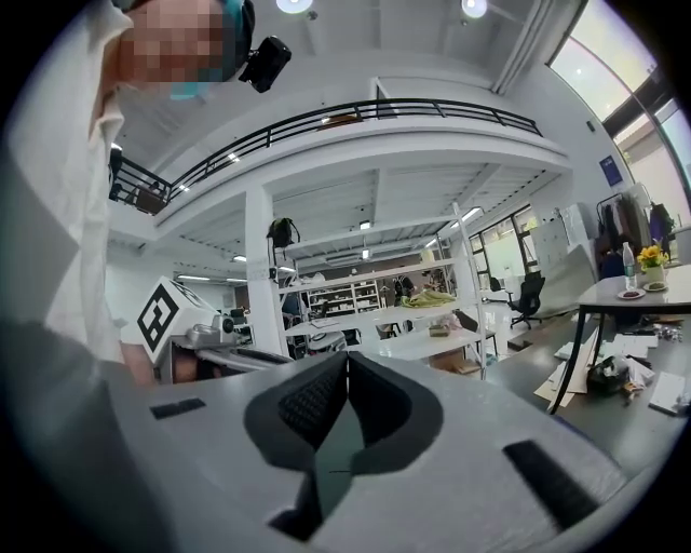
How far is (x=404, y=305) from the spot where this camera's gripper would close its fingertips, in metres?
1.865

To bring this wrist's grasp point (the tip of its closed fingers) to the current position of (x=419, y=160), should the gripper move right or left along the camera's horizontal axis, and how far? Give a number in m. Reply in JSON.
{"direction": "right", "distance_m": 0.913}

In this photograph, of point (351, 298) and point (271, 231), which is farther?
point (351, 298)

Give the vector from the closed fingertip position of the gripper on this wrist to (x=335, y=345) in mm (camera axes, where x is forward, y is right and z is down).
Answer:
(1726, -132, 821)

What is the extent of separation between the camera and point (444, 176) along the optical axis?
2429mm

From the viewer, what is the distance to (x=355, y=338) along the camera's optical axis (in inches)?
114.93

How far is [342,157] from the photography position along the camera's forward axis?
5.276 feet

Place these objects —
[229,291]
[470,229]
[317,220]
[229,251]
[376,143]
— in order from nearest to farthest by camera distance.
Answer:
[376,143]
[317,220]
[229,251]
[470,229]
[229,291]

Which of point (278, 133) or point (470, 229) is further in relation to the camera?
point (470, 229)

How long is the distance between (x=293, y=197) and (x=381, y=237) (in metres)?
1.657

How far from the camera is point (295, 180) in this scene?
1780mm

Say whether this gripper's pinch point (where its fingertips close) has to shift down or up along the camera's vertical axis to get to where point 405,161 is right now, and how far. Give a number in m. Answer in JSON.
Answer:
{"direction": "up", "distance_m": 1.410}

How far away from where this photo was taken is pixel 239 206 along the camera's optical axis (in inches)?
78.93

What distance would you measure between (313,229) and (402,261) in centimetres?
411.3

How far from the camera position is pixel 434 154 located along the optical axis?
1.592 metres

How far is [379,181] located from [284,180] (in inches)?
51.00

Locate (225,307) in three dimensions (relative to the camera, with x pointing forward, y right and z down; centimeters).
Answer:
(580.9, -510.4, 149.7)

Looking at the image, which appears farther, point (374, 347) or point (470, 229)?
point (470, 229)

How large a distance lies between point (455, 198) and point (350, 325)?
379.0 centimetres

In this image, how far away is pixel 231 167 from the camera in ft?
5.581

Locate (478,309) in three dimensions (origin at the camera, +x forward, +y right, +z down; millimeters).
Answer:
(1339, 1312, 377)

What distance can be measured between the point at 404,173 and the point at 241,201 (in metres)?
2.465

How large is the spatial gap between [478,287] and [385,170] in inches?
70.55

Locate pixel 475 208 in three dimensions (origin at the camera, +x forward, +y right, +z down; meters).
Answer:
(3.045, 2.969, -1.447)

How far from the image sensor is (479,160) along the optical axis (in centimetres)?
161.8

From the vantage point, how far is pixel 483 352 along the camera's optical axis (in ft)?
4.175

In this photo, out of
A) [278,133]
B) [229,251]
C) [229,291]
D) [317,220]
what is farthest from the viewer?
[229,291]
